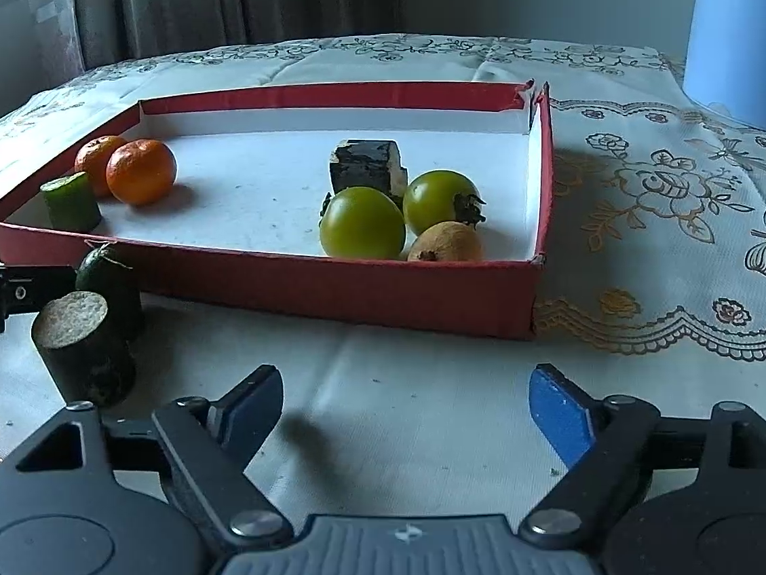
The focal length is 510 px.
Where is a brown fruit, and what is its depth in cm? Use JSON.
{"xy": [446, 242], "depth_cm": 18.8}
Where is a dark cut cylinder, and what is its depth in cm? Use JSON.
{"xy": [83, 347], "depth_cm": 14.5}
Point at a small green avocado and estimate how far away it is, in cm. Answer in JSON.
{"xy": [103, 269], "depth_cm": 17.3}
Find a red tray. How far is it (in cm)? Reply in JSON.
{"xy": [276, 276], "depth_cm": 18.0}
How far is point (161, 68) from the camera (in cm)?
59.1
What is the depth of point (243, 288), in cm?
18.9
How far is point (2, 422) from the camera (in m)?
0.148
